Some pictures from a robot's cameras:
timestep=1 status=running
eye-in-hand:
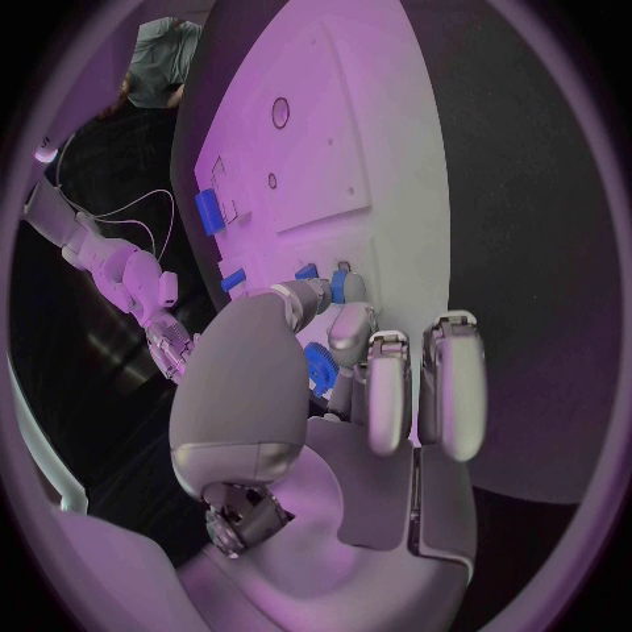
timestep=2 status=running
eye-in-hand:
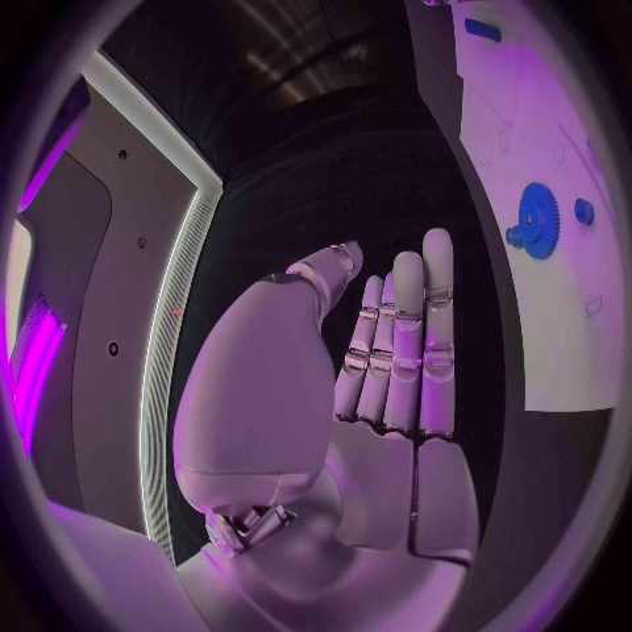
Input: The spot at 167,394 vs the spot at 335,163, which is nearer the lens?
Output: The spot at 335,163
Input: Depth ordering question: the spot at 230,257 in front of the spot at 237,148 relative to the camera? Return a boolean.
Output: True
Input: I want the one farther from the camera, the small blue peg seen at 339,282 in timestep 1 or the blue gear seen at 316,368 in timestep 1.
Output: The blue gear
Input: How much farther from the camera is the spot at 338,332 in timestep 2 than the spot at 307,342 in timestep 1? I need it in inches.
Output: 15.1 in
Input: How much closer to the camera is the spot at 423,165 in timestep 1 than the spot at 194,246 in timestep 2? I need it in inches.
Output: 48.6 in
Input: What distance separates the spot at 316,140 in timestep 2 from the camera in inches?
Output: Approximately 37.1 in
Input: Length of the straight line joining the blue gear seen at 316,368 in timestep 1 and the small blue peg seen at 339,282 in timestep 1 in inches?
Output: Approximately 5.0 in
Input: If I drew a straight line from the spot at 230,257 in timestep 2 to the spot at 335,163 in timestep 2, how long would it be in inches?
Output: Approximately 31.0 in
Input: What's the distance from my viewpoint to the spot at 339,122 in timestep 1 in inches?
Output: Approximately 3.6 in
